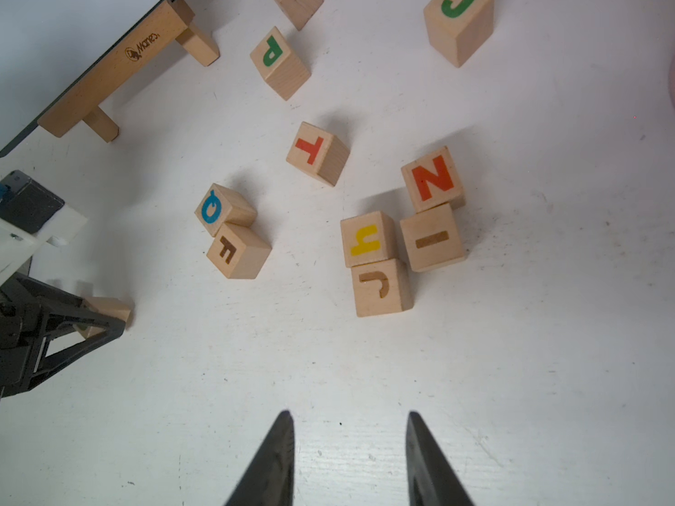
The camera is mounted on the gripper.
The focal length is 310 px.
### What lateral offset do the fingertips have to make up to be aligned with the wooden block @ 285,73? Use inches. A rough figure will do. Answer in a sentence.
It's 2 in left.

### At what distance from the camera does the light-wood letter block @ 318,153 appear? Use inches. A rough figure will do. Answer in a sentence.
Its depth is about 8 in.

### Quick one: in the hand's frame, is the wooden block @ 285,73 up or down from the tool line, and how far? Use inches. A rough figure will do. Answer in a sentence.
Moving 4 in up aligns it.

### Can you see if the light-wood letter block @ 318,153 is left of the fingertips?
Yes

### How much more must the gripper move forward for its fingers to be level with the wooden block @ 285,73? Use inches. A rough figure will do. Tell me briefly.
8 in along the approach axis.

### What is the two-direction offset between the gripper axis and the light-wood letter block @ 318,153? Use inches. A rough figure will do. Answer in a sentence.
Move 1 in left and 2 in up.

